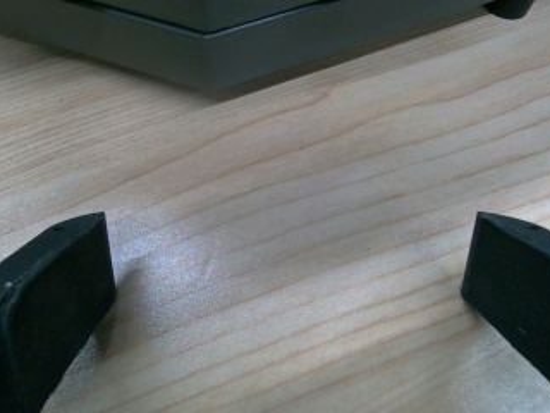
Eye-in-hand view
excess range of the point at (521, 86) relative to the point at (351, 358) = 2 inches
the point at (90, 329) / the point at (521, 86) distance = 7 inches
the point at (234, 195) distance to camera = 5 inches
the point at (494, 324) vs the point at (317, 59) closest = the point at (494, 324)
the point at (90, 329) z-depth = 3 inches
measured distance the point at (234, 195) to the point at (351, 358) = 3 inches
